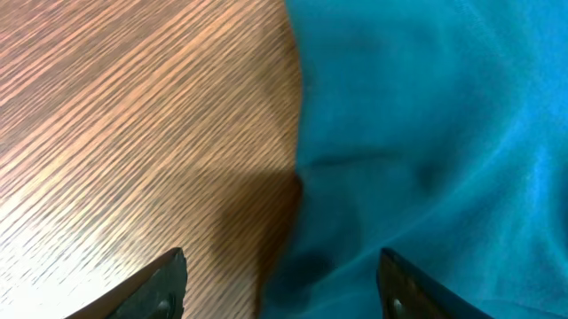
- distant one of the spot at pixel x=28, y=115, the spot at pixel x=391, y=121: The spot at pixel x=391, y=121.
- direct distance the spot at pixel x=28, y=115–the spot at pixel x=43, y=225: 4.2 centimeters.
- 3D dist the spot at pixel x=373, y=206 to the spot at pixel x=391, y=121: 4.2 centimeters.
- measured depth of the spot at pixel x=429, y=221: 13.6 centimeters.
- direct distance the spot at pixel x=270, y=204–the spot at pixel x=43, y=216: 8.6 centimeters.
